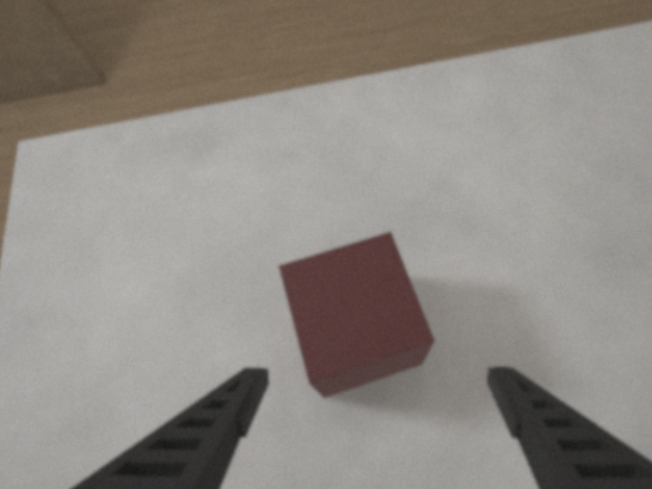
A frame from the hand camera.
depth difference (pixel (147, 218) farther than the block located at (356, 314)):
98 mm
closest to lens, pixel (142, 94) or pixel (499, 341):
pixel (499, 341)
distance camera to pixel (434, 326):
226 mm
pixel (7, 108) to pixel (528, 77) depth separation:
1096 mm
3D distance between the block located at (356, 314) and pixel (434, 326):
68 mm
depth to pixel (106, 31):
1511 mm
pixel (7, 108) to pixel (106, 31) dist:
394 mm
